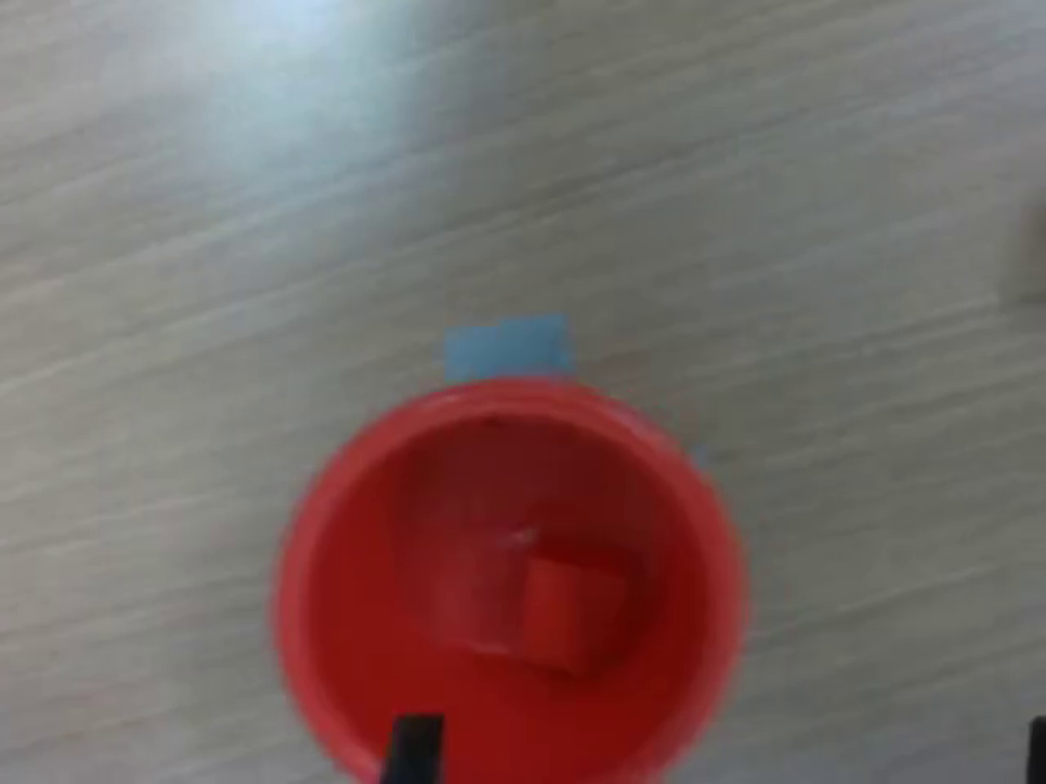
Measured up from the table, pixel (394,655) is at four centimetres.
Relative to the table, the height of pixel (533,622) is three centimetres.
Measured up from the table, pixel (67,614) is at zero centimetres.
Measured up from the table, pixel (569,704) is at four centimetres.
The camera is twenty-seven centimetres above the table.
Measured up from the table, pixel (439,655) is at two centimetres.
